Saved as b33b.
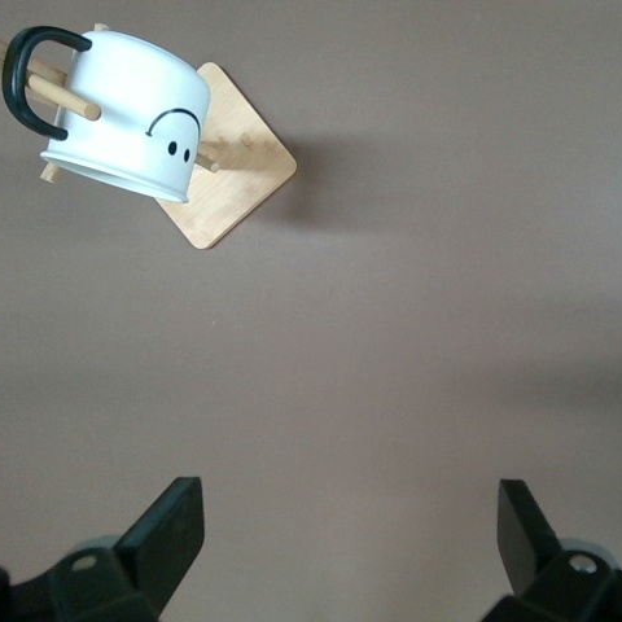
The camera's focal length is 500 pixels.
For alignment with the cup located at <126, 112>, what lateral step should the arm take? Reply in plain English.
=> To line the gripper up with the cup located at <126, 112>, it needs to move 15.1 centimetres left.
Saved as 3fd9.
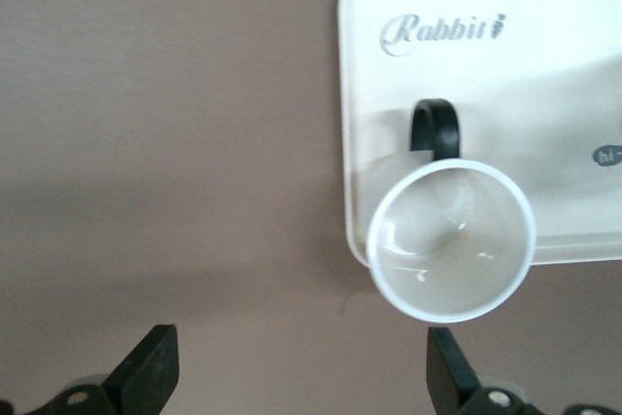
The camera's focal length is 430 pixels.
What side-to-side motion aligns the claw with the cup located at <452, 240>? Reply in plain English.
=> To line the gripper up with the cup located at <452, 240>, it needs to move 10.4 centimetres right.
